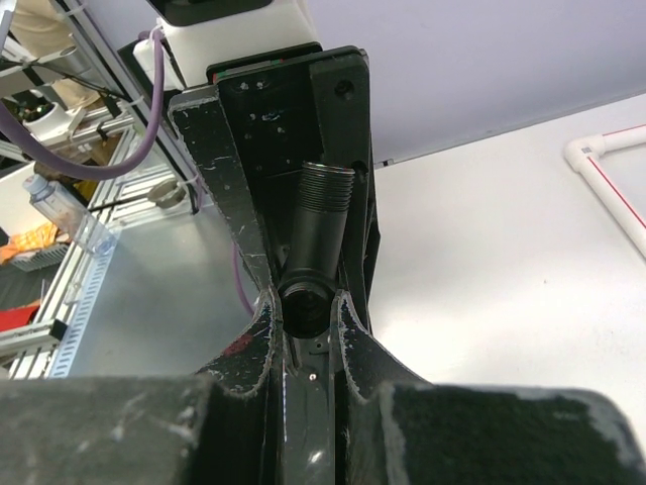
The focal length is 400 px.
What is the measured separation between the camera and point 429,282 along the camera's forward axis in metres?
0.526

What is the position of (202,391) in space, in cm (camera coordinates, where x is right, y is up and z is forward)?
(-1.0, -1.2, 3.4)

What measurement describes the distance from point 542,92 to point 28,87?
2.805ft

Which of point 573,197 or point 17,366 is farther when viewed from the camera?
point 17,366

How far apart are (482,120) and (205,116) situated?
0.700 metres

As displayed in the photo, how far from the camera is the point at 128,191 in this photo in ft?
2.945

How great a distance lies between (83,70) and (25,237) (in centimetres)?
209.7

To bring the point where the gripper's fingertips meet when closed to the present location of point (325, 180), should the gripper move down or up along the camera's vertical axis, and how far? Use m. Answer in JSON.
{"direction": "up", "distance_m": 0.043}

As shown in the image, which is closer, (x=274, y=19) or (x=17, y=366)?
(x=274, y=19)

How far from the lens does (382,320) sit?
51.0 centimetres

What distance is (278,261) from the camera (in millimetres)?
174

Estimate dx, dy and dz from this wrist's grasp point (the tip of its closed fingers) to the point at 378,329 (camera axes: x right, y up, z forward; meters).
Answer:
(0.074, -0.087, 0.355)

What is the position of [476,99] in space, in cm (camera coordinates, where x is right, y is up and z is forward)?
(27.3, 25.9, 69.6)

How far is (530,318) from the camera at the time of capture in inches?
17.96

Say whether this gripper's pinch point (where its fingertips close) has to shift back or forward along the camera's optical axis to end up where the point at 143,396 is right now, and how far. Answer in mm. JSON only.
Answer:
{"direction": "back", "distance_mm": 116}

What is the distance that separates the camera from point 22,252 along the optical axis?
2143 mm

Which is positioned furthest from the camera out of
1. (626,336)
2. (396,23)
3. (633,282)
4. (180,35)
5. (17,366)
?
(17,366)

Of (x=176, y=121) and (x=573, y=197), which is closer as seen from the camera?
(x=176, y=121)

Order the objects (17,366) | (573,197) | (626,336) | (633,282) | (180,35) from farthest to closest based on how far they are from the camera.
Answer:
(17,366) > (573,197) > (633,282) > (626,336) > (180,35)

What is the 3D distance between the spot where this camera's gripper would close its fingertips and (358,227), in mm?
38

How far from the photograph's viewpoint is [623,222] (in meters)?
0.484

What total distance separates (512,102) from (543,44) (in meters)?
0.101

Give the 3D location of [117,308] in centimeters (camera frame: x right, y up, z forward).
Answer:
(-34.5, -10.5, 66.0)

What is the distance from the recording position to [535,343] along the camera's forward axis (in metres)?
0.438

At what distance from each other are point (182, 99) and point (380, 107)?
599 millimetres

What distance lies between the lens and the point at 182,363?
21.70 inches

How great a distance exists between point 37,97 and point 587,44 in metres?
1.369
